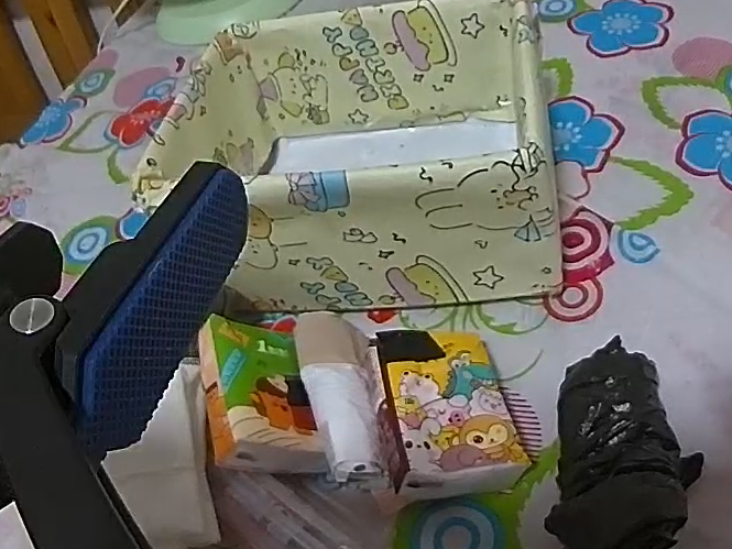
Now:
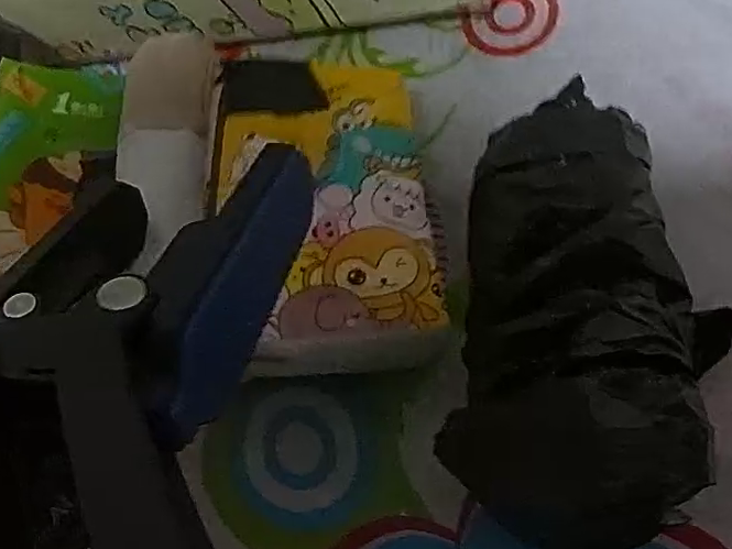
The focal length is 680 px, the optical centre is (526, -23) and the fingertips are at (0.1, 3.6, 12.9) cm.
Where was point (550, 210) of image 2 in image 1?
[604, 406]
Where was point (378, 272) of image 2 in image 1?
[488, 436]
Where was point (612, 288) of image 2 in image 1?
[637, 442]
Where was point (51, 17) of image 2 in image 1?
[260, 284]
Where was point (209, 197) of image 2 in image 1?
[388, 407]
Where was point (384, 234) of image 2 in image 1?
[488, 418]
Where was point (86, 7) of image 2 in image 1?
[290, 281]
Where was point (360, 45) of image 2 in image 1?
[477, 313]
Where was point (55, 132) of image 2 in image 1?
[263, 363]
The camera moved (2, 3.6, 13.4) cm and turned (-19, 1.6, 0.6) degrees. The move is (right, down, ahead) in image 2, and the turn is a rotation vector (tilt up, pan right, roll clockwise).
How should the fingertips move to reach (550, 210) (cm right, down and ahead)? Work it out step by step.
In image 1: (604, 406)
Lens distortion: too large to triangulate
Depth by eye: about 12.8 cm
Right of the camera: about 0.5 cm
Down from the camera: about 4.6 cm
From the fingertips = (right, down, depth) - fingertips = (0.5, 4.6, 12.8) - (0.1, 3.6, 12.9) = (0.4, 1.0, -0.1) cm
If I closed now, would that point be between the fingertips? yes
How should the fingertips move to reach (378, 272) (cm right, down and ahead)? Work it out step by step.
In image 1: (488, 436)
Lens distortion: too large to triangulate
Depth by eye: about 12.8 cm
Right of the camera: about -3.0 cm
Down from the camera: about 6.1 cm
From the fingertips = (right, down, depth) - fingertips = (-3.0, 6.1, 12.8) - (0.1, 3.6, 12.9) = (-3.1, 2.5, -0.1) cm
If I closed now, would that point be between the fingertips? no
